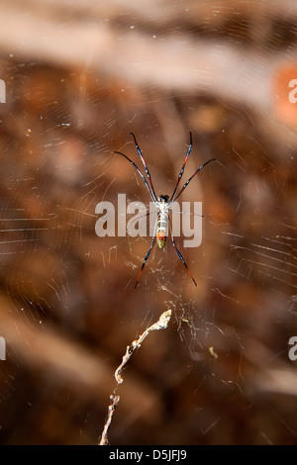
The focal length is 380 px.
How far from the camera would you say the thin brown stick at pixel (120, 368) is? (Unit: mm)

222 millimeters.

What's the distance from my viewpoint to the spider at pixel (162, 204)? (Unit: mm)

222 millimeters.

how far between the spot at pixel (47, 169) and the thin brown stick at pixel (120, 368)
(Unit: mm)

122 millimeters.

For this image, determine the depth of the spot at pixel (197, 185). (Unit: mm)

220 millimeters.

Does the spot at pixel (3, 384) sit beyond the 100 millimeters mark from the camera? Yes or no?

Yes.

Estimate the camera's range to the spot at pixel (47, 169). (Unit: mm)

212 millimeters.

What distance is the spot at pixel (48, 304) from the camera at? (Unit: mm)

227 millimeters.

